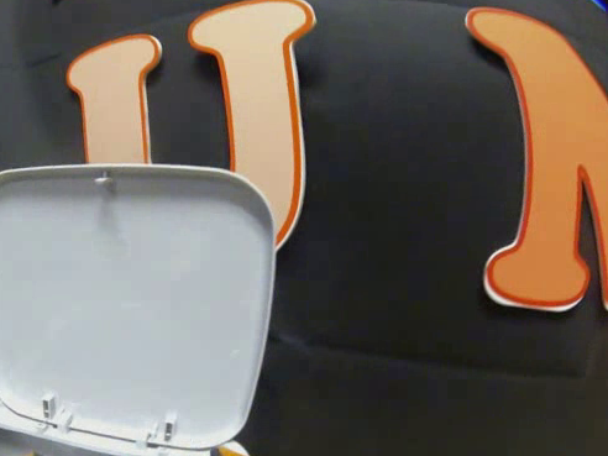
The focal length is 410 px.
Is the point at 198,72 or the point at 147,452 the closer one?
the point at 147,452

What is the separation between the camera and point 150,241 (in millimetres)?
215

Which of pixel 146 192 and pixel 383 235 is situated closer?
pixel 146 192

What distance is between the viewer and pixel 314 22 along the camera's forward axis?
38.7cm

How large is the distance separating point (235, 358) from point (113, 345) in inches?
3.11

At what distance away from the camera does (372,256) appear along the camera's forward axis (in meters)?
0.389

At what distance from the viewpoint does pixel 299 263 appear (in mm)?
398

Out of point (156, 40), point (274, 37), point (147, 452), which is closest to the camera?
point (147, 452)

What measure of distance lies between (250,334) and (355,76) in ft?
0.992

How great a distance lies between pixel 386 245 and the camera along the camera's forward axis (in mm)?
386

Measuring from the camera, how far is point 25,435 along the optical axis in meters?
0.184

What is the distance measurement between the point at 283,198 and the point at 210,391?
0.723ft

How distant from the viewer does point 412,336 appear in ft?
1.272

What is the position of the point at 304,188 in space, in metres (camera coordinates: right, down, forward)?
(0.002, -0.043, 0.390)

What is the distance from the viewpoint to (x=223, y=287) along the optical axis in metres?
0.228

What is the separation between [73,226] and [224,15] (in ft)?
1.068

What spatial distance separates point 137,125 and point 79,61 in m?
0.156

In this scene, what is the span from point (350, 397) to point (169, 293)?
277 millimetres

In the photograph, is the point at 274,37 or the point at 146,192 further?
the point at 274,37

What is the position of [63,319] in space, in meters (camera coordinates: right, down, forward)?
(-0.146, 0.065, 0.206)

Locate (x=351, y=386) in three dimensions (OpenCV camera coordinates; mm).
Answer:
(65, 182, 401)

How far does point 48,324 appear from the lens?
0.204 metres

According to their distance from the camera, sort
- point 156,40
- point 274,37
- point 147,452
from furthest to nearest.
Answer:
point 156,40 > point 274,37 > point 147,452
